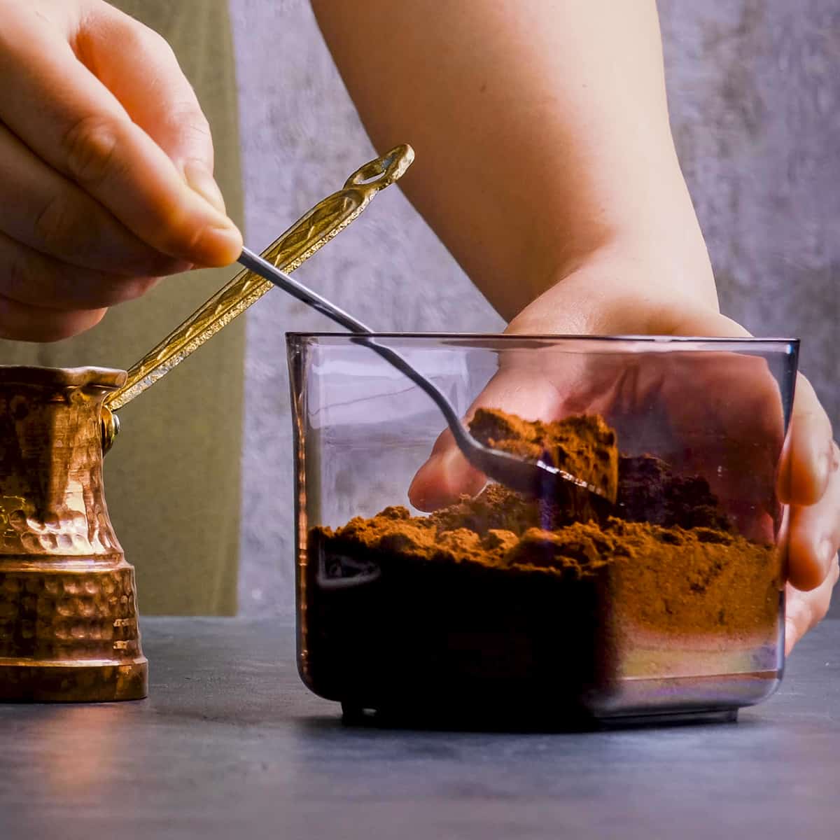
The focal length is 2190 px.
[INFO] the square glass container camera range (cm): 58.2
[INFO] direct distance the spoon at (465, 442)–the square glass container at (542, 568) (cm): 4.0
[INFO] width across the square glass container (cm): 13.1
